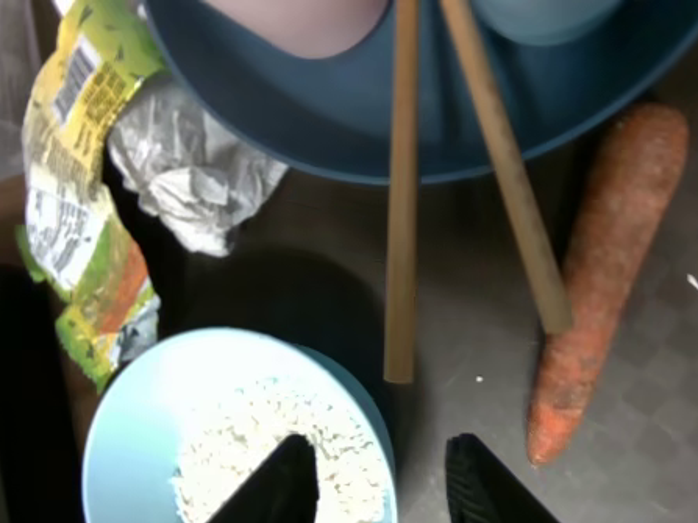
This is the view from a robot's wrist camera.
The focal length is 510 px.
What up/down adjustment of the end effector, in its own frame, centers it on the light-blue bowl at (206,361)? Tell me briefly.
Move the gripper 42 millimeters down.
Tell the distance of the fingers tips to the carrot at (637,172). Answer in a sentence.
From the end effector fingertips to the carrot at (637,172) it is 122 millimeters.
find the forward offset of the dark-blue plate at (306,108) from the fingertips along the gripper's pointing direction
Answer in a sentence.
Counting only the direction the gripper points, the dark-blue plate at (306,108) is ahead of the jaw tips by 142 millimeters.
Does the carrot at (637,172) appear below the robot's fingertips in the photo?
No.
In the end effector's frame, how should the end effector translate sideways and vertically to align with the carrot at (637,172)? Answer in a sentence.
The gripper should go 81 millimeters to the right and 34 millimeters up.
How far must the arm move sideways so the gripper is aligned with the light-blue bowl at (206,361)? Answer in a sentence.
The lateral offset of the light-blue bowl at (206,361) from the gripper fingertips is 65 millimeters to the left.
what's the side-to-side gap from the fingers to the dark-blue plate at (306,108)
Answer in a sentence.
Taken left-right from the claw, the dark-blue plate at (306,108) is located 27 millimeters to the left.
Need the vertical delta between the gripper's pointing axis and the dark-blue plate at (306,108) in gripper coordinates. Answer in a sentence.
According to the wrist camera, the dark-blue plate at (306,108) sits relative to the claw's center line at 45 millimeters up.
